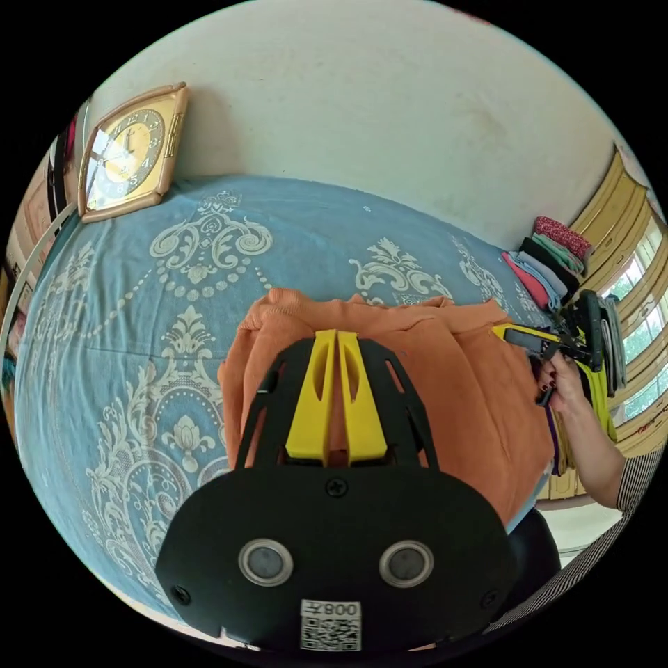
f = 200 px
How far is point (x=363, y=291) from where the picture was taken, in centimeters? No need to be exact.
~40 cm

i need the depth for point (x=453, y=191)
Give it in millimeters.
~714 mm

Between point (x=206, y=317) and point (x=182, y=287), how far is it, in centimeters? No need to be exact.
~9 cm

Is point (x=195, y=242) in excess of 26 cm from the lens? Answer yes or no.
yes

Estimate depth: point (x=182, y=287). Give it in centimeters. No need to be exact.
~29 cm

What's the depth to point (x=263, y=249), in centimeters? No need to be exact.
~38 cm

